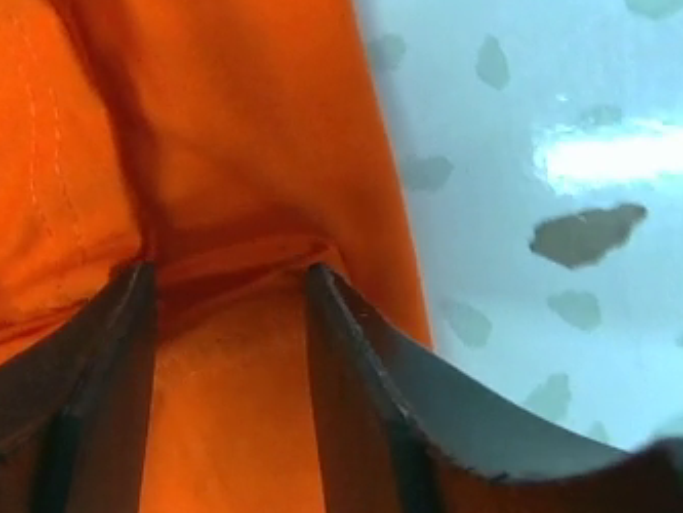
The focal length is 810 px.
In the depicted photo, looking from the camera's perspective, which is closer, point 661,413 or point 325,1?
point 325,1

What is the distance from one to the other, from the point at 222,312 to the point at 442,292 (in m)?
0.042

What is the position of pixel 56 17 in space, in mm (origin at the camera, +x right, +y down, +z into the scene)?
(-48, -40, 129)

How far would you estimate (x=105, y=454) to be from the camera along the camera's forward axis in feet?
0.308

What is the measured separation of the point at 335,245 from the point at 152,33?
5.1 cm

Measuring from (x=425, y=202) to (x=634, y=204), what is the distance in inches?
1.41

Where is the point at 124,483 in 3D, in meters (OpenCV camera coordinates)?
(-0.029, 0.030, 0.108)

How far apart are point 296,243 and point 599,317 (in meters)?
0.058

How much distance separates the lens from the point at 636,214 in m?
0.148

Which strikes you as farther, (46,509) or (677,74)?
(677,74)

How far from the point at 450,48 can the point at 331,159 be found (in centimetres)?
2.8

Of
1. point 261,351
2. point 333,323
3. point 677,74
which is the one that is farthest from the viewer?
point 261,351

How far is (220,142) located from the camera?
0.142 metres

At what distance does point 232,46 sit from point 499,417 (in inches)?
3.17

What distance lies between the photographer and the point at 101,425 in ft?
0.295

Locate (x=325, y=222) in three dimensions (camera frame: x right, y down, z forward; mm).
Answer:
(-3, -6, 149)

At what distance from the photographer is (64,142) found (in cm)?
14.2

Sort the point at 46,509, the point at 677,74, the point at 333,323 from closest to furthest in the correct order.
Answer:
the point at 46,509, the point at 333,323, the point at 677,74

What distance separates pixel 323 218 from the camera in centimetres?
14.9

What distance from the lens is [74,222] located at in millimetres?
148

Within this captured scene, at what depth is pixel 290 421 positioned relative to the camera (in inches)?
6.56

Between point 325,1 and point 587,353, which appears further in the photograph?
point 587,353

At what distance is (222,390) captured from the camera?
0.163m
